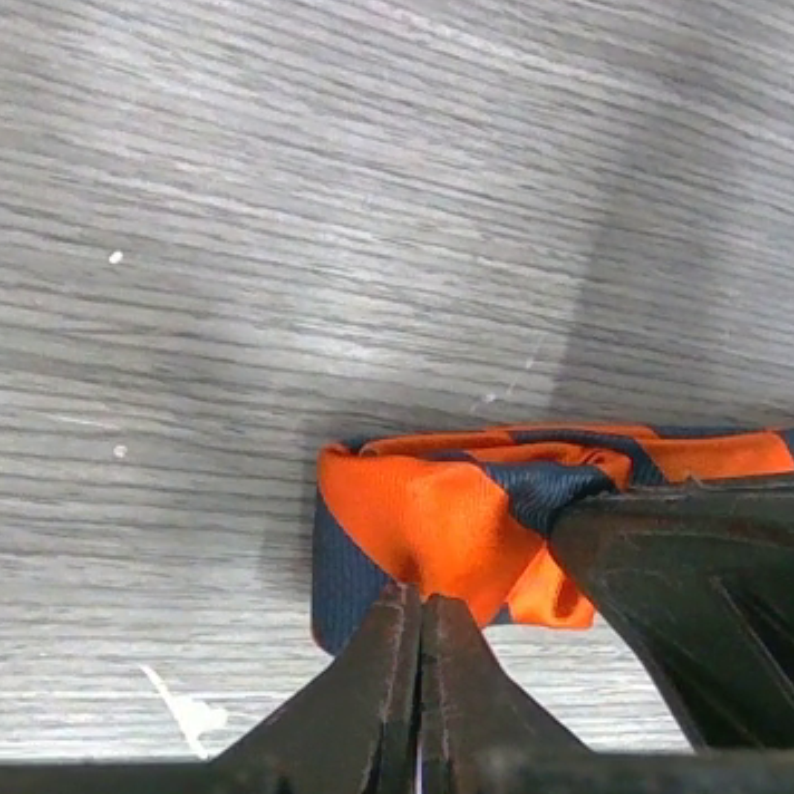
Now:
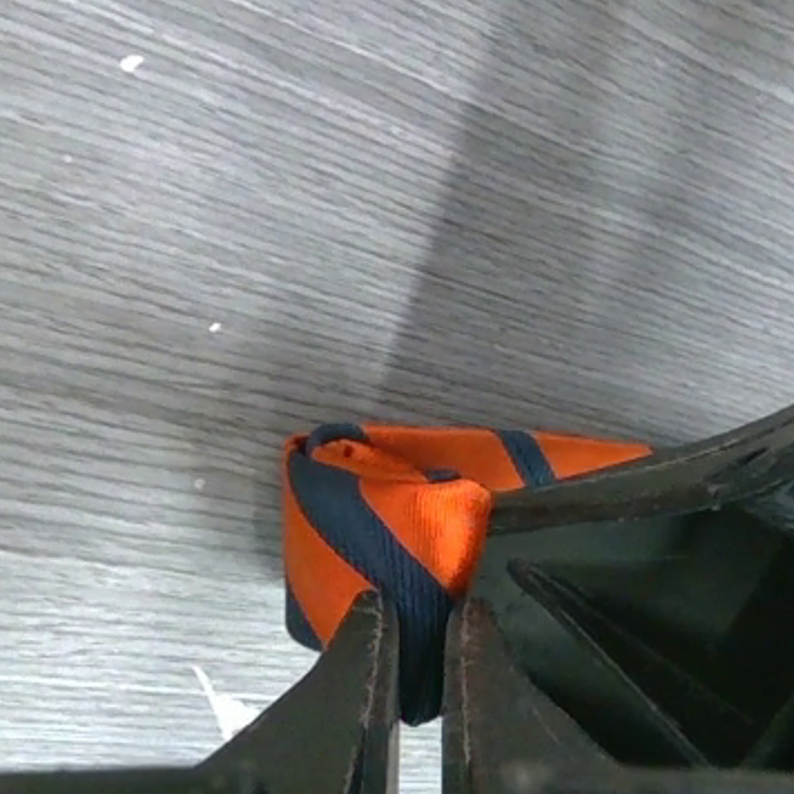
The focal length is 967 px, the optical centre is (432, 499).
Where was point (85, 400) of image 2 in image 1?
out of view
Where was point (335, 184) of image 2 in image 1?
[252, 61]
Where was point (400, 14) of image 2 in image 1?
out of view
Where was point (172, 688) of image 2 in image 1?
[119, 692]
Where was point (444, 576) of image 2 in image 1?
moved
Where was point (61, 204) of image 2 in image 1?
out of view
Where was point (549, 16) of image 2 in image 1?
out of view
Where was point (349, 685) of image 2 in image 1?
on the gripper
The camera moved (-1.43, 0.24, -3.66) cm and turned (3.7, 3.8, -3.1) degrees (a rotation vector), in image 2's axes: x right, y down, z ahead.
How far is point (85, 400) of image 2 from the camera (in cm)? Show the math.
Same point in image 1: out of view, so can't triangulate
Estimated depth: about 17.1 cm
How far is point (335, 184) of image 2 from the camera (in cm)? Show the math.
Same point in image 1: (252, 61)
Lens distortion: small
With the camera's turn undone = (252, 61) rotated by (-3.7, -3.8, 3.1) degrees = (213, 118)
Disparity in x = 213 - 335 = -122 px
Pixels from centre = 213 - 432 = -219 px
Depth = (focal length * move right - pixels from centre * move ahead) / disparity = (967 * (-1.43) - (-219) * (-3.66)) / (-122) = (-1382.81 - 801.54) / (-122) = -2184.35 / (-122) = 17.9 cm
